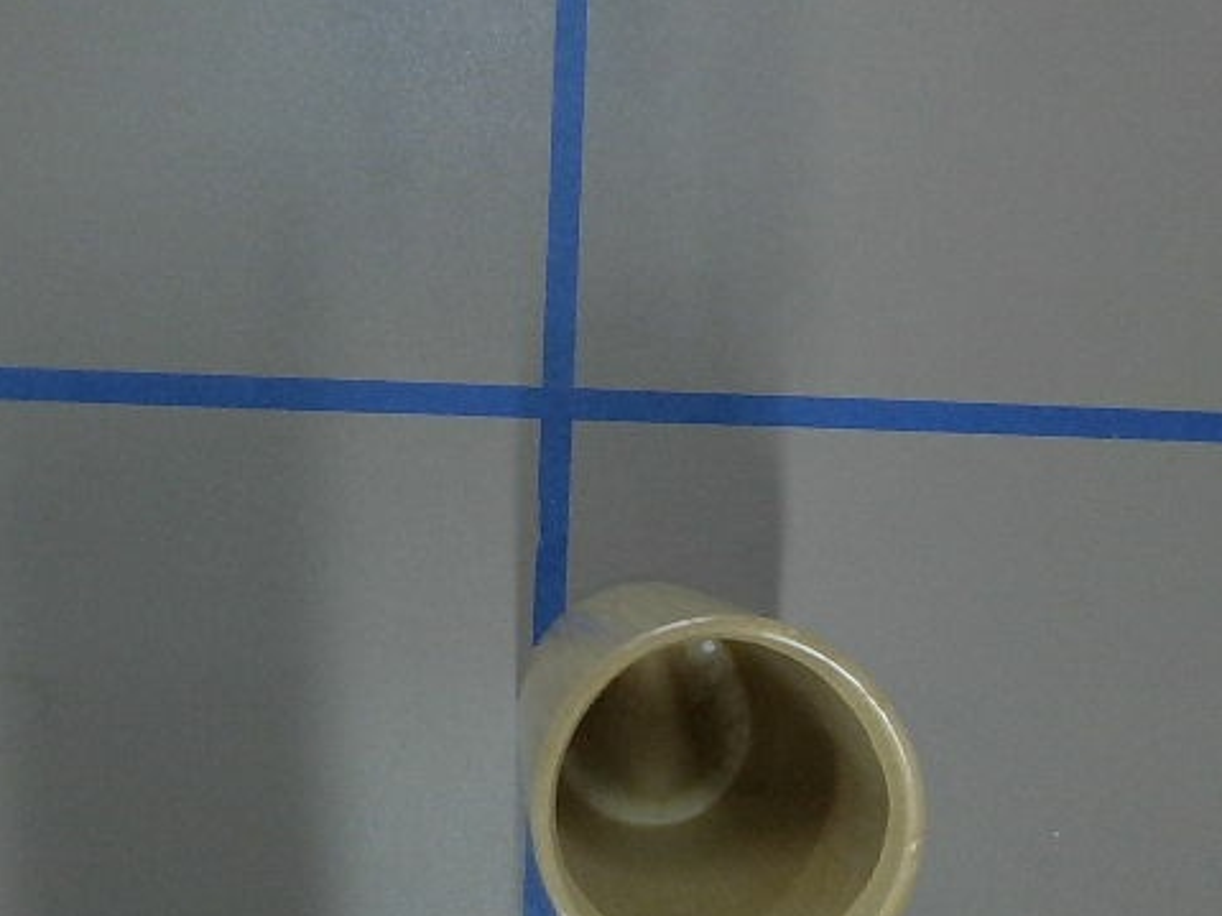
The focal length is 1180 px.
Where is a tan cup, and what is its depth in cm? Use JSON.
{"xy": [728, 784], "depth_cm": 36.0}
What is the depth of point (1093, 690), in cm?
38.0
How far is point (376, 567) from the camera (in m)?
0.37
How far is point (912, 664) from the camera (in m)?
0.38
